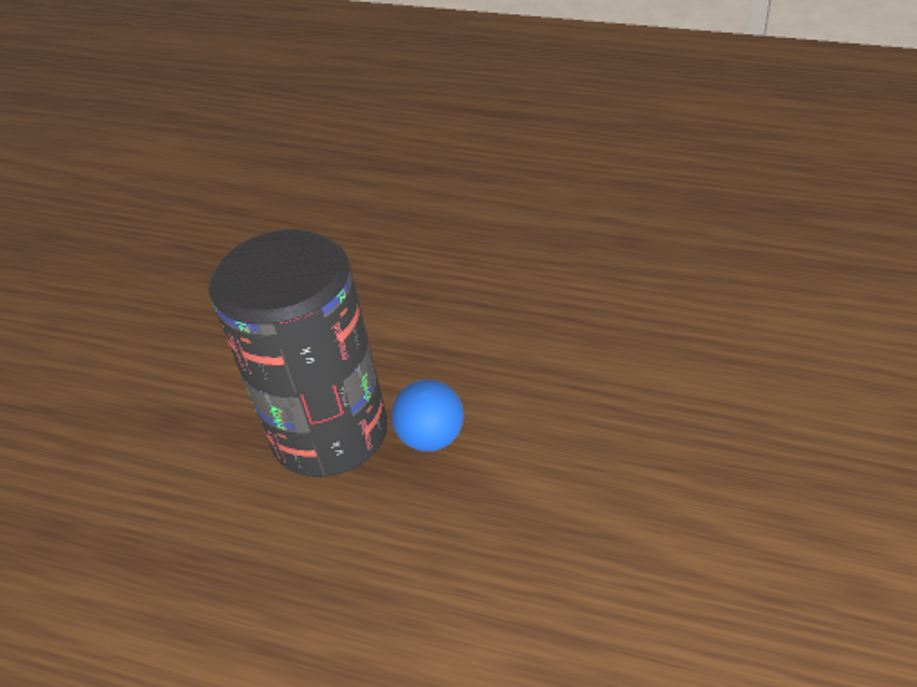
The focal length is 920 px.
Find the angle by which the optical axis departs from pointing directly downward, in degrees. 46
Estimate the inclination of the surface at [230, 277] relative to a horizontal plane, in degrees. 0
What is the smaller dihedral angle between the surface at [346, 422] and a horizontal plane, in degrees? 90
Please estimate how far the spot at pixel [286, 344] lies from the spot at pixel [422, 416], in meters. 0.09
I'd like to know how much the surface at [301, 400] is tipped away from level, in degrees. 90
